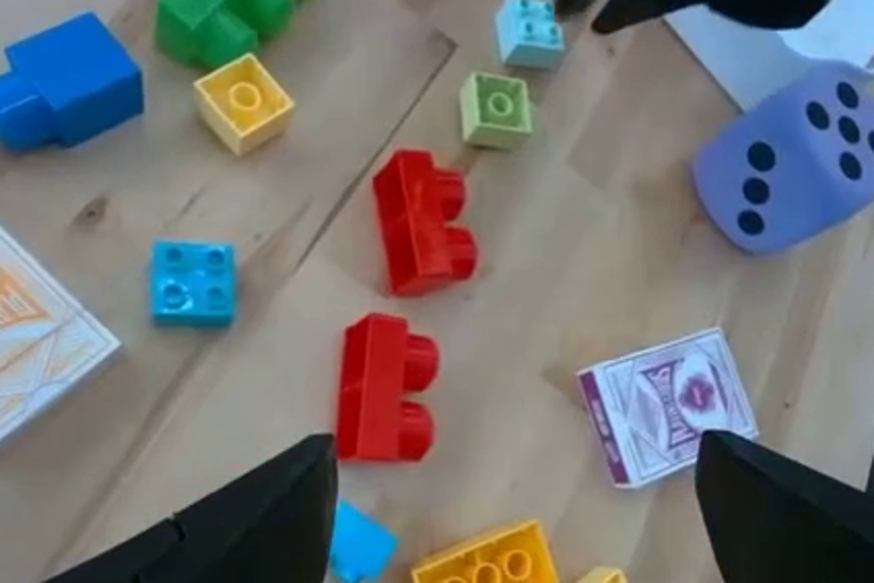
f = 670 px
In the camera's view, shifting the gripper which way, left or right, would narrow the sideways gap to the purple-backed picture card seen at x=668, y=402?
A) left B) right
B
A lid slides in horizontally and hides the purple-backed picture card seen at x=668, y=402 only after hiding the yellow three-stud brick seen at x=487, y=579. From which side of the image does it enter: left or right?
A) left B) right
A
